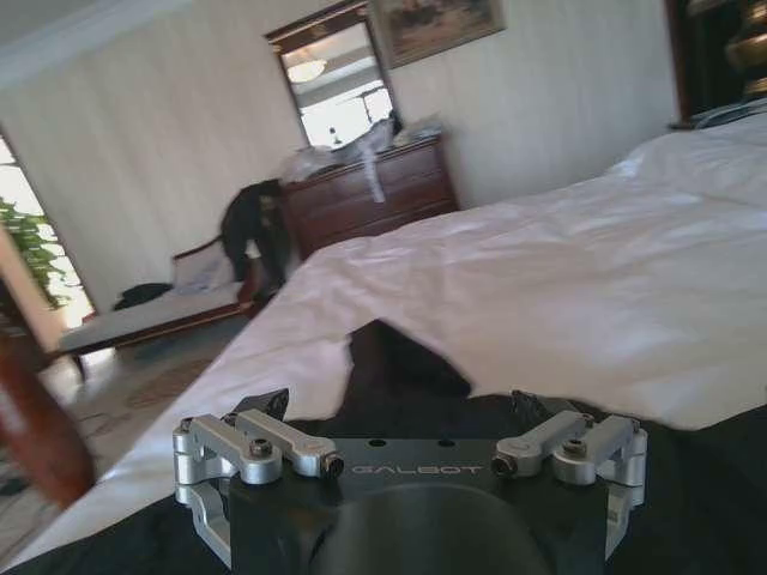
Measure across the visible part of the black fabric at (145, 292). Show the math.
Actual size: about 43.0 cm
Opposite edges: (118, 302), (170, 284)
Size in pixels = sqrt((170 - 118)^2 + (302 - 284)^2) = 55 px
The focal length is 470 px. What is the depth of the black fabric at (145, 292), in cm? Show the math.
Distance from the camera = focal length * actual size / size in pixels = 470 * 43.0 / 55 = 367.5 cm
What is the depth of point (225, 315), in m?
3.20
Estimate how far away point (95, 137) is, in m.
3.68
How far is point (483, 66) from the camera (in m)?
3.21
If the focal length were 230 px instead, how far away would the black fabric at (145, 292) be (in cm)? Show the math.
Distance from the camera = focal length * actual size / size in pixels = 230 * 43.0 / 55 = 179.8 cm
